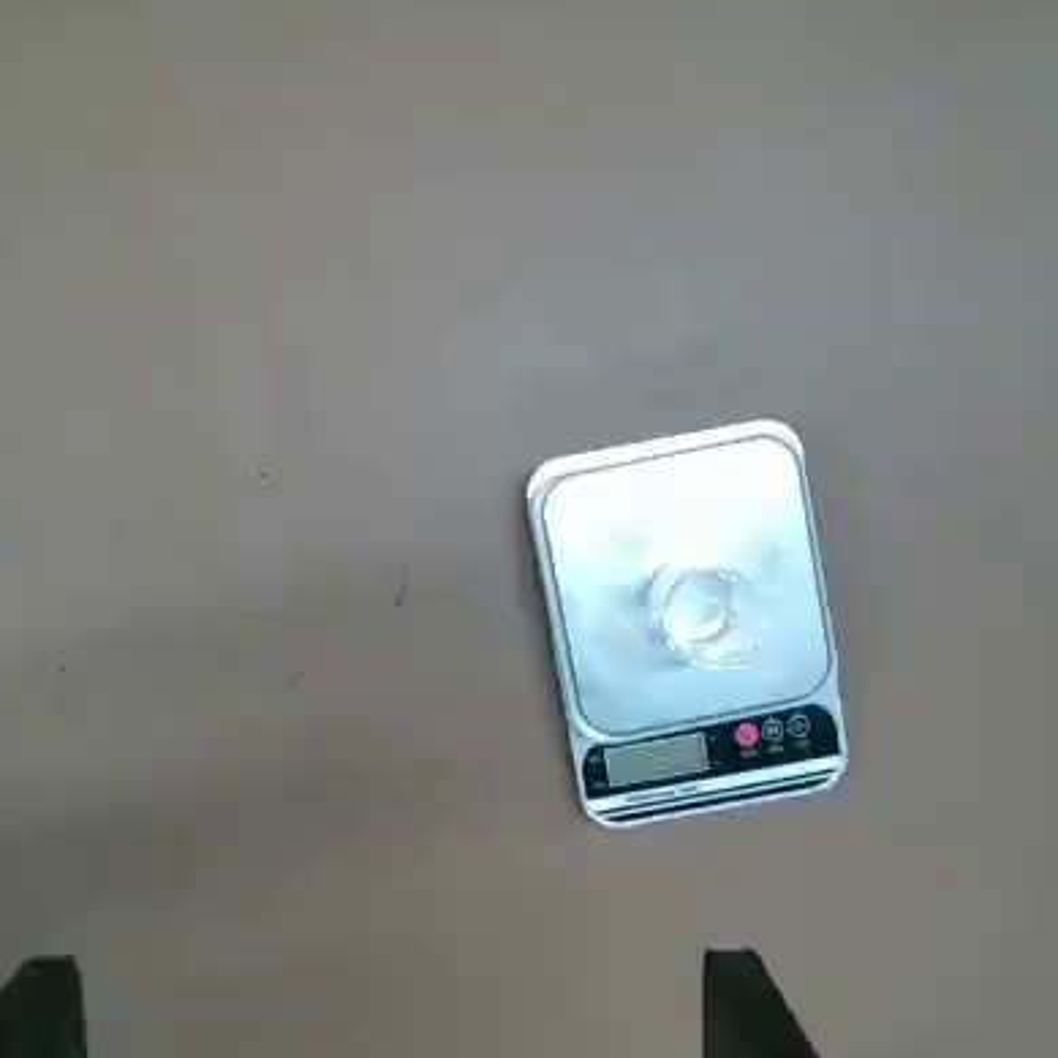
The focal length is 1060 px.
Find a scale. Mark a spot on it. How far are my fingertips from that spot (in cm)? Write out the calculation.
Where the fingertips would meet: at (402, 958), depth ≈ 15.6 cm
Scale: at (678, 545), depth ≈ 54.8 cm
Forward = object depth - fingertip depth = 54.8 - 15.6 = 39.2 cm
Right of the fingertips ≈ 12.2 cm
Down from the fingertips ≈ -7.8 cm
Total distance = √(forward² + right² + down²) = √(39.2² + 12.2² + (-7.8)²) = 41.8 cm
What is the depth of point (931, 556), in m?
0.58
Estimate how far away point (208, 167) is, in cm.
55.5
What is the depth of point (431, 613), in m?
0.58
